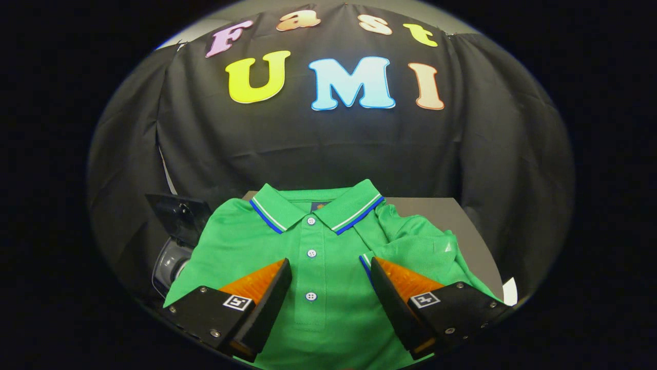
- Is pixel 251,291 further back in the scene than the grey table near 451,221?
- no
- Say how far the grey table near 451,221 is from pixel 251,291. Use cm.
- about 26 centimeters
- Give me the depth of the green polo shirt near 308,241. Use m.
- about 0.17 meters
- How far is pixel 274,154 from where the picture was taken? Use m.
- about 0.72 meters
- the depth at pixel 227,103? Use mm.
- about 561 millimeters
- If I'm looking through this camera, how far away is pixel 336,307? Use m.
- about 0.11 meters
